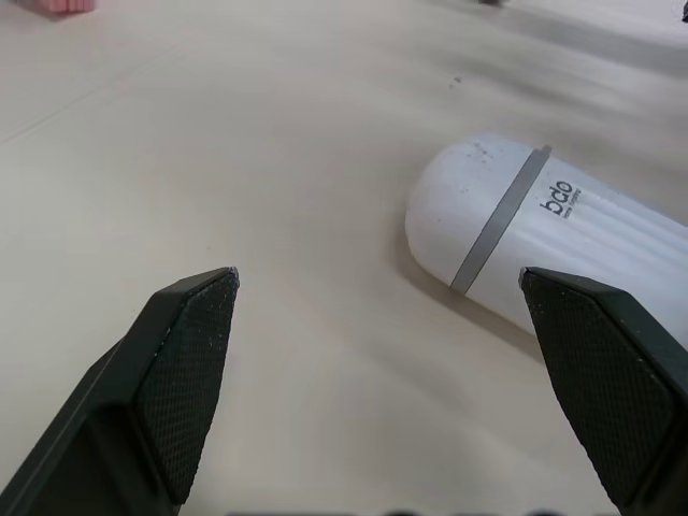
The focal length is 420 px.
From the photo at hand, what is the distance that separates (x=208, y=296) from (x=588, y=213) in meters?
0.12

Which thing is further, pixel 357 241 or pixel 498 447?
pixel 357 241

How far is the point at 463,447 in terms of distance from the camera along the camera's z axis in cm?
10.5

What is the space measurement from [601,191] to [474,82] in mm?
136

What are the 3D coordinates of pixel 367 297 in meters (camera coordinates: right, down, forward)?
(0.007, 0.013, 0.137)

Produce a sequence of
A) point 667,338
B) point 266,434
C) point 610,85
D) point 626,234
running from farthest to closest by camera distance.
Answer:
point 610,85 > point 626,234 > point 266,434 > point 667,338

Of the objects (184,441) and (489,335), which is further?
(489,335)

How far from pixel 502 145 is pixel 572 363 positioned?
0.330ft

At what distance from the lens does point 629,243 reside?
0.436 feet

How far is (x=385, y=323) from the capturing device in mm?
132

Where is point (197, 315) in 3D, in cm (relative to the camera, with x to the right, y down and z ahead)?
(-2.7, 1.1, 7.6)

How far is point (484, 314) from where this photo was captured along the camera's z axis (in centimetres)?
14.2

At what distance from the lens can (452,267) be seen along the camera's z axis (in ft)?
0.46

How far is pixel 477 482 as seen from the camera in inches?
3.83

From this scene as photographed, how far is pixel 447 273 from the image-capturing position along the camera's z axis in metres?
0.14

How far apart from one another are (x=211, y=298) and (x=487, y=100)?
0.21 metres

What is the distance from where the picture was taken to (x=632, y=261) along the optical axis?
12.9 centimetres

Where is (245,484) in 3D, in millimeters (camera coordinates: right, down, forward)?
(-21, 48, 88)

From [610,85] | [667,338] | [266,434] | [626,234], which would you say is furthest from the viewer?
[610,85]

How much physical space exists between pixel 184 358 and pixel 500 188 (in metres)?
0.11

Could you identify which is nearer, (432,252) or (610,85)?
(432,252)

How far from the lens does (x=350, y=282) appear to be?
140mm

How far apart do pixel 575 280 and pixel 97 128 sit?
0.629 ft
